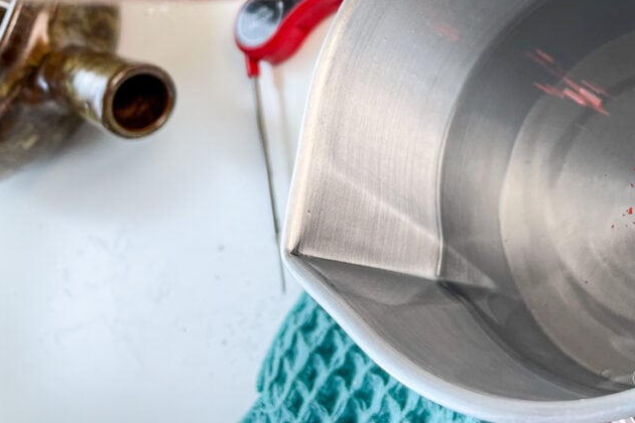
The length of the tarnished metal tube is about 0.052m.
The physical width of the tarnished metal tube comes out to 0.027m.
In this image, the depth of the tarnished metal tube is roughly 0.541m.
